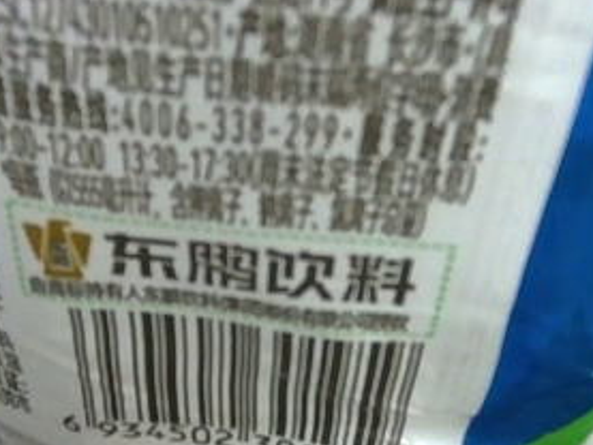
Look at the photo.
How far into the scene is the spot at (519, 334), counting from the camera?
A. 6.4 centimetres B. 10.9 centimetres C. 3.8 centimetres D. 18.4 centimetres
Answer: A
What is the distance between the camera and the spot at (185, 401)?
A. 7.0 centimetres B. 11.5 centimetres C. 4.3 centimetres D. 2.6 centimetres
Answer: A
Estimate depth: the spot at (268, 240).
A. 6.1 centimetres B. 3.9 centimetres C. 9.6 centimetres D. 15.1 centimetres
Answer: A
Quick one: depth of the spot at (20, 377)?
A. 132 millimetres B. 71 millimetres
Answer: B
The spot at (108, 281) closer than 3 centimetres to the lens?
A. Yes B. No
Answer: B
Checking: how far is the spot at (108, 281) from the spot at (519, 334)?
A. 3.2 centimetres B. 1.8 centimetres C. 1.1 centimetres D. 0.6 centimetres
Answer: A
